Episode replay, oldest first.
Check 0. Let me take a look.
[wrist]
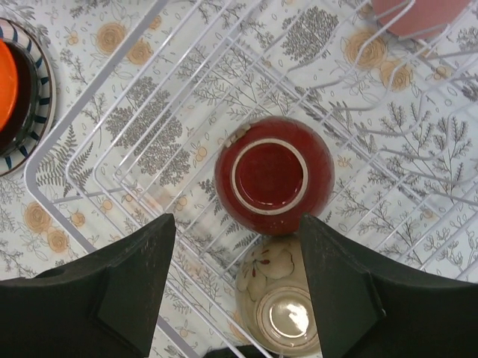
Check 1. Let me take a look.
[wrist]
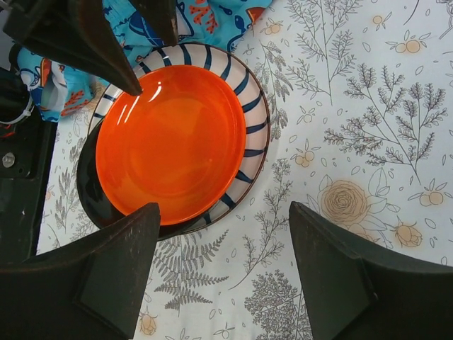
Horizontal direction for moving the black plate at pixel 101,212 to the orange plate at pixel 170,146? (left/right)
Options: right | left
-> right
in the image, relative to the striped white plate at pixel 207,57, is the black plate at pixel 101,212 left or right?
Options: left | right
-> left
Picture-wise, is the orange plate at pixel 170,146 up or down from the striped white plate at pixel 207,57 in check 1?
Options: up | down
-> down
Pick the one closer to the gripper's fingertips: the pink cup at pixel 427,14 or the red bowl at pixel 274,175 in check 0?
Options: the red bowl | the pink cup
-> the red bowl
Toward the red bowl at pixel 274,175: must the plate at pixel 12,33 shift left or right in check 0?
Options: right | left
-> right
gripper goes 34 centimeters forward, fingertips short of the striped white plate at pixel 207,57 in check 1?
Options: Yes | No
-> No
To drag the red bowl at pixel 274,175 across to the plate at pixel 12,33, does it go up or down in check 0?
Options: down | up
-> up
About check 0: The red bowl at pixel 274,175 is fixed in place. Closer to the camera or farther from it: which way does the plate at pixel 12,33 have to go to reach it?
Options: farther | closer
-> closer
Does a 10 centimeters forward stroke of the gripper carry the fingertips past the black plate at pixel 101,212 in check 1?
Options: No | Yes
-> Yes
